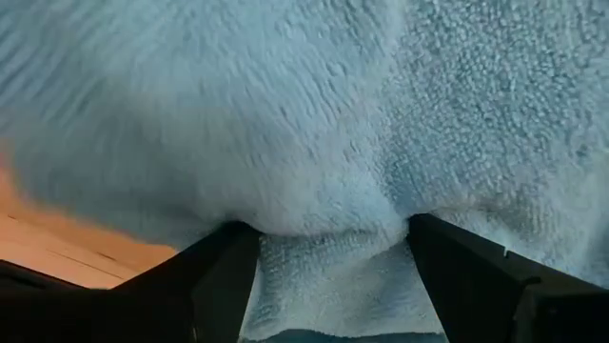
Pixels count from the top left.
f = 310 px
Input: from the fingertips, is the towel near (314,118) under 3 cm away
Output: No
